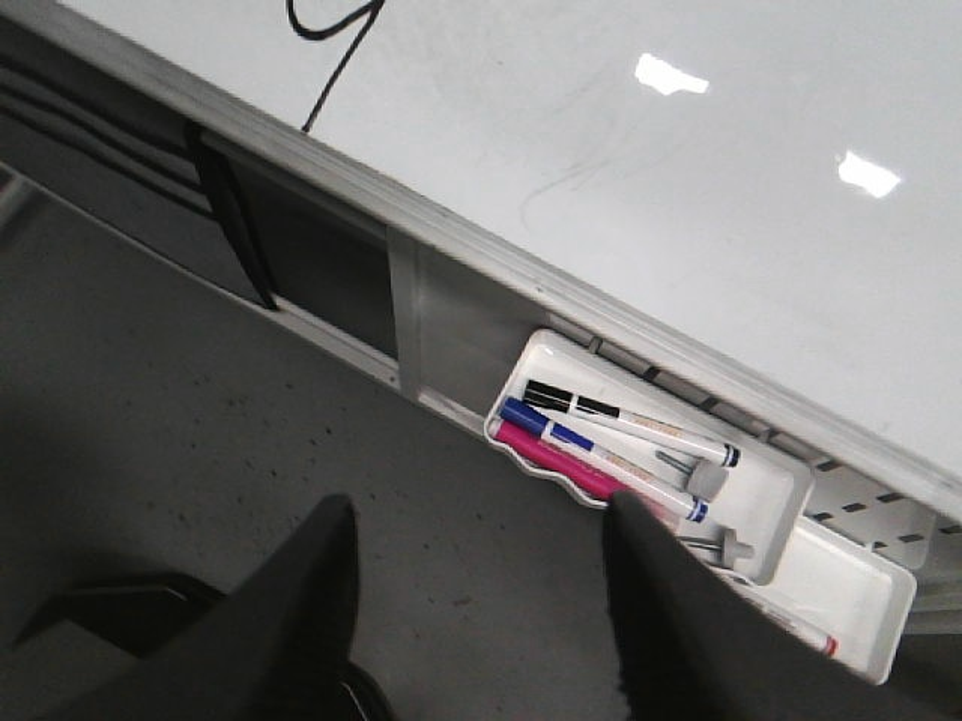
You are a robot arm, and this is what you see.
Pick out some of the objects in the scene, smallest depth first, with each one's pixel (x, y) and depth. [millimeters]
- blue marker: [684, 505], 456 mm
- pink marker: [595, 482], 458 mm
- white plastic tray: [764, 496], 466 mm
- black marker: [538, 394], 475 mm
- black cable: [163, 143], 506 mm
- white plastic tray: [862, 598], 525 mm
- black cable: [14, 92], 559 mm

